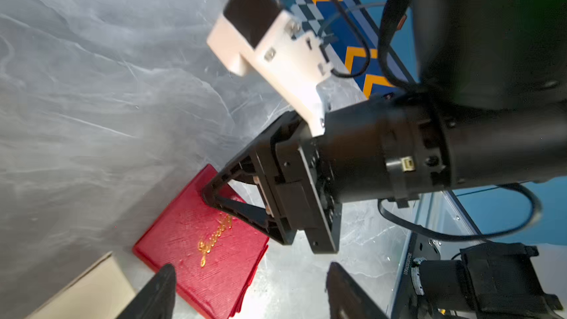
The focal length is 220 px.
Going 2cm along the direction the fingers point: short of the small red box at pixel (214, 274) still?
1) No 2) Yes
2
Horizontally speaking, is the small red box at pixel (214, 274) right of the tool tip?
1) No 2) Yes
1
